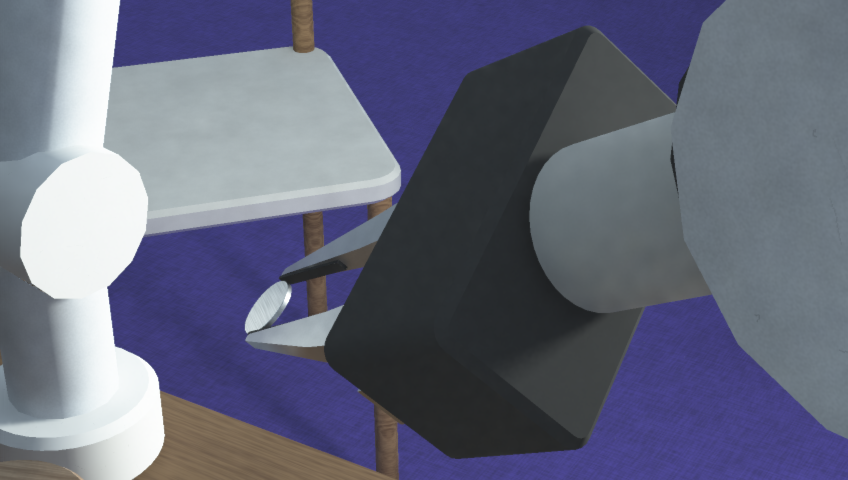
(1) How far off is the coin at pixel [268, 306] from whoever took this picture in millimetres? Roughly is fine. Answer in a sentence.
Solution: The coin at pixel [268, 306] has a depth from the camera of 582 millimeters.
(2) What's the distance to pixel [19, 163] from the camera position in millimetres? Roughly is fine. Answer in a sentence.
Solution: The distance between the lens and pixel [19, 163] is 636 millimeters.
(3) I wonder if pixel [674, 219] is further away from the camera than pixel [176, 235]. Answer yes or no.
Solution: No.
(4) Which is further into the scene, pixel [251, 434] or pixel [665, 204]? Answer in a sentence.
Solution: Seen from the camera, of pixel [251, 434] and pixel [665, 204] the further one is pixel [251, 434].
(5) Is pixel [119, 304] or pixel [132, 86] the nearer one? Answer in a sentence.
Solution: Of pixel [119, 304] and pixel [132, 86], nearest the camera position is pixel [132, 86].
